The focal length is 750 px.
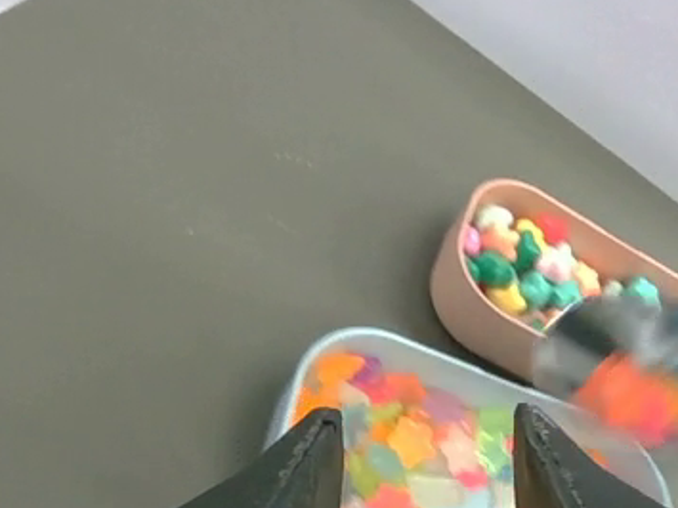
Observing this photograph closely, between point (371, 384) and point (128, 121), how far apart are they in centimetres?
18.6

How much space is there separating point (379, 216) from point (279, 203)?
0.190ft

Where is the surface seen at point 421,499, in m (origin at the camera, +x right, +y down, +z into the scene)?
(0.035, 0.106, 0.314)

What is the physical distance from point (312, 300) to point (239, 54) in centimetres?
16.8

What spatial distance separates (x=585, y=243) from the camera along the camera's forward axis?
0.433 metres

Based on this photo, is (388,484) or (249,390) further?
(249,390)

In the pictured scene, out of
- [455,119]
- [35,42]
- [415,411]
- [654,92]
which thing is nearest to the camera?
[415,411]

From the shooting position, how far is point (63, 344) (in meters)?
0.316

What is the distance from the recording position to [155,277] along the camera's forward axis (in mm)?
350

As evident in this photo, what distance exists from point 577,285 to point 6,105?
0.312 m

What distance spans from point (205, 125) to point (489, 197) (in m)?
0.158

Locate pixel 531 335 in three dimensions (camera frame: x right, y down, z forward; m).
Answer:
(0.095, 0.040, 0.359)

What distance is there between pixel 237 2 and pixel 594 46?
27.6 cm

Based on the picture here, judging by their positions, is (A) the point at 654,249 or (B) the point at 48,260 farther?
(A) the point at 654,249

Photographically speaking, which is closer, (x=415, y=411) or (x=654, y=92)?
(x=415, y=411)

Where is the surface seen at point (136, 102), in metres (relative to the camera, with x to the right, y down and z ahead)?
(-0.103, -0.077, 0.406)

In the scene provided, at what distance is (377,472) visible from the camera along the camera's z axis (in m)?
0.309

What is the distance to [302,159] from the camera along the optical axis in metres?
0.428

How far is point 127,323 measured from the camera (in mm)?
331

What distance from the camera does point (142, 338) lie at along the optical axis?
12.98 inches

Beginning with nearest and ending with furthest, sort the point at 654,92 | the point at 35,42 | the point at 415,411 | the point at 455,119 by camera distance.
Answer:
the point at 415,411
the point at 35,42
the point at 455,119
the point at 654,92

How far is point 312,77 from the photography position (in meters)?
0.469

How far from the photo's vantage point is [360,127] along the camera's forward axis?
461 millimetres
